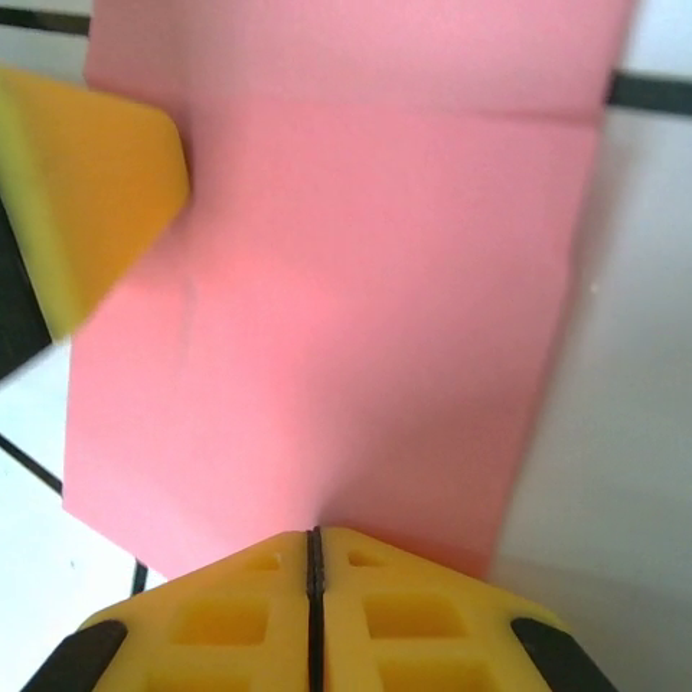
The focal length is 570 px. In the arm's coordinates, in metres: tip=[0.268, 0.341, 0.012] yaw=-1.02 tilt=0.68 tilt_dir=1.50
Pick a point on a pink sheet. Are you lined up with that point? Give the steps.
Pink sheet: at (326, 353)
Going straight down, the gripper lands at: (325, 557)
Error right in the picture ~ 0.002 m
Error up in the picture ~ 0.034 m
Picture right, in the arm's axes = (cos(yaw), sin(yaw)) = (cos(-1.02), sin(-1.02)) = (0.523, -0.852)
Picture up, in the arm's axes = (-sin(yaw), cos(yaw)) = (0.852, 0.523)
Move = error right * picture right + error up * picture up = 0.002 * (0.523, -0.852) + 0.034 * (0.852, 0.523) = (0.030, 0.016) m
Goal = tip + move = (0.268, 0.341) + (0.030, 0.016) = (0.298, 0.357) m
Length of the move = sqrt(0.030**2 + 0.016**2) = 0.034 m
Lined up (within 0.02 m)? 0.034 >= 0.02, so no
